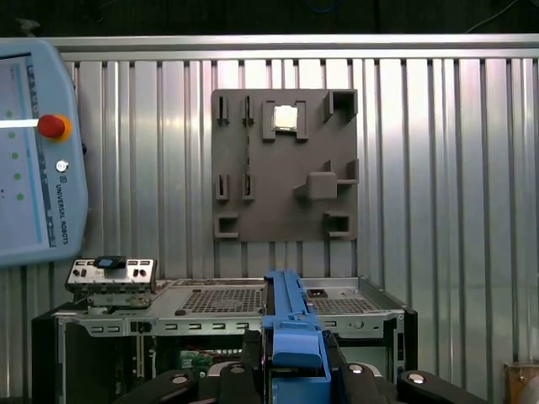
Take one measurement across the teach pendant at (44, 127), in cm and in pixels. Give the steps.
Physical size ~ 29.3 cm
Edges: (44, 40), (44, 261)
Size in pixels = 261 - 40 = 221 px
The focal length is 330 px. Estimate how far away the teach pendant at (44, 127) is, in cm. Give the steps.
Distance = focal length * physical size / size in pixels = 330 * 29.3 / 221 = 43.8 cm
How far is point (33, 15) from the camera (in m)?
1.301
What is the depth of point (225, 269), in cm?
47.6
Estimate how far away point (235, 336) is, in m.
0.323
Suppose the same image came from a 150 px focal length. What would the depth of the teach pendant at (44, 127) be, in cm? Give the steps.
Distance = focal length * physical size / size in pixels = 150 * 29.3 / 221 = 19.9 cm
